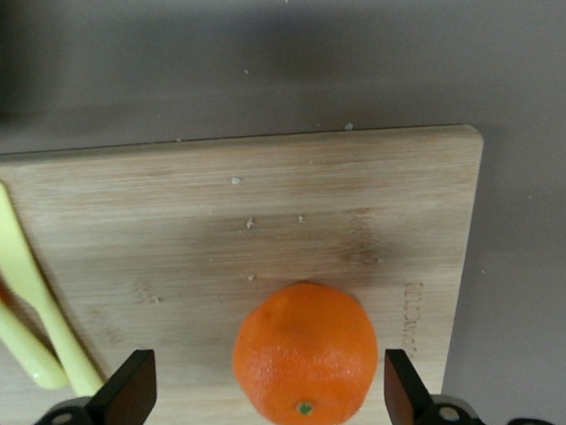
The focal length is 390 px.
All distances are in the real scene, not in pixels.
distance from point x=309, y=160 to point x=64, y=14: 12 cm
greater camera distance (point x=136, y=414, the wooden cutting board at x=272, y=227): the wooden cutting board at x=272, y=227
closest between point x=534, y=308 and point x=64, y=14: point x=64, y=14
depth at point x=263, y=246: 20 cm
point x=385, y=110 depth estimate: 18 cm
point x=534, y=308–the wooden cutting board at x=272, y=227 distance: 17 cm
